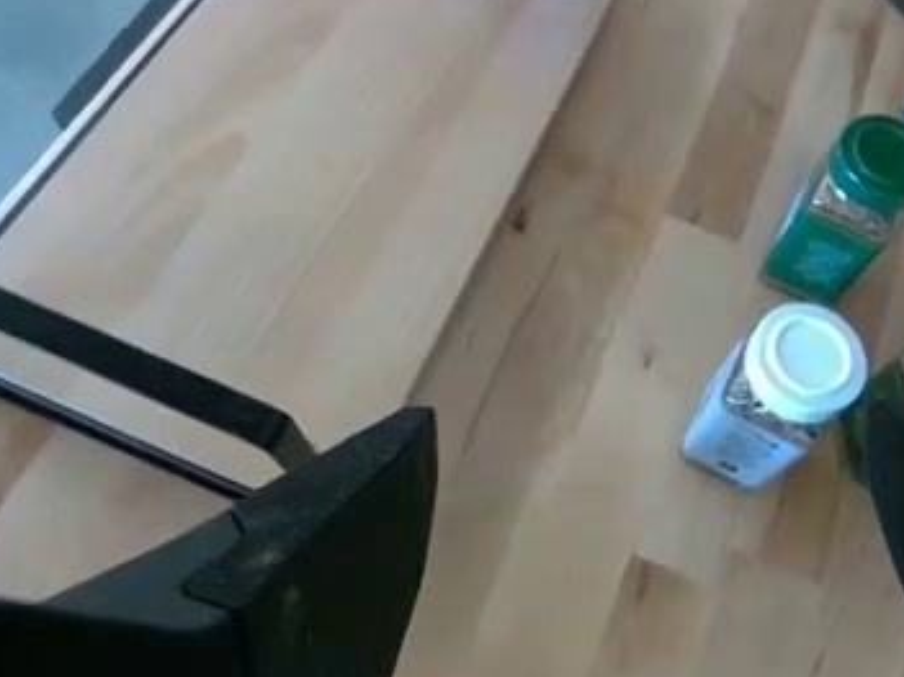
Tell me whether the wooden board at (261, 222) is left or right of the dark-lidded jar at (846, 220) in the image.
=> Left.
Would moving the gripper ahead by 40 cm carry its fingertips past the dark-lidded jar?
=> Yes.
